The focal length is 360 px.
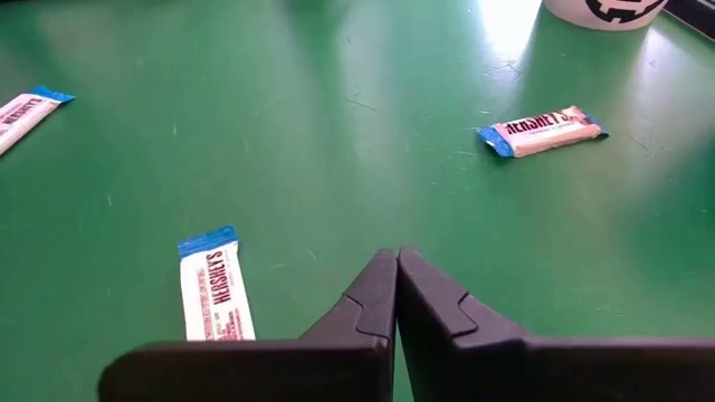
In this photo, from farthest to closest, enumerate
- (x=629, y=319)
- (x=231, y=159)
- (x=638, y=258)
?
(x=231, y=159)
(x=638, y=258)
(x=629, y=319)

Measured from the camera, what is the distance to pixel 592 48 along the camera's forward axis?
338 mm

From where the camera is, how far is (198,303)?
18.3 cm

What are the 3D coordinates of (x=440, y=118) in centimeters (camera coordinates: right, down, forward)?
(5.9, -6.4, 27.8)

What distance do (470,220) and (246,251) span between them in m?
0.134

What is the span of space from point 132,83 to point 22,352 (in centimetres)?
22.4

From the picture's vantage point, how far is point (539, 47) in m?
0.339

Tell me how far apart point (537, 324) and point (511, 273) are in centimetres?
2.9

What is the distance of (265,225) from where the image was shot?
0.722ft

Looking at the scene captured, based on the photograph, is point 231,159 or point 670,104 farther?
point 670,104

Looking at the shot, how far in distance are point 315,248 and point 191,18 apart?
1.054ft

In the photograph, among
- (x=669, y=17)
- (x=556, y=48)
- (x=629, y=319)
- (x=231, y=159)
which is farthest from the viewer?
(x=669, y=17)

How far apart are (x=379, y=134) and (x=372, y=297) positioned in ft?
0.682

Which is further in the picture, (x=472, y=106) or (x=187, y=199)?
(x=472, y=106)

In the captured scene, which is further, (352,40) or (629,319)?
(352,40)

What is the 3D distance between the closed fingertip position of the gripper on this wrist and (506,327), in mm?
49

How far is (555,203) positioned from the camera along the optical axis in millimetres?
229

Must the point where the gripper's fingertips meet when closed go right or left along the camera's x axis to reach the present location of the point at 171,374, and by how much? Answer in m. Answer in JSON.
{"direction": "left", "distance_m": 0.029}

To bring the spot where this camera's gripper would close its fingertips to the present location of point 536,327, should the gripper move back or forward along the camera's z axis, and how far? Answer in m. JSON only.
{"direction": "forward", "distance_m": 0.072}

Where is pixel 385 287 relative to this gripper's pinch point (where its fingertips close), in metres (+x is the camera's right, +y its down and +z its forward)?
(-0.006, 0.000, -0.032)

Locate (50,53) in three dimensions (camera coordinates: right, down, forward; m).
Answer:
(-0.299, -0.142, 0.342)

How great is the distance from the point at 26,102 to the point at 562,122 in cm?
41.3

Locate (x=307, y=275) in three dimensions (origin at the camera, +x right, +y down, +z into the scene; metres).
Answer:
(-0.031, 0.040, 0.200)

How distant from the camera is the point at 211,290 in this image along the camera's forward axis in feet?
0.611

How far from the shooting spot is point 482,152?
0.841 ft

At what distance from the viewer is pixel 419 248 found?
0.689 ft

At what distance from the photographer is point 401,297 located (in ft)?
0.286
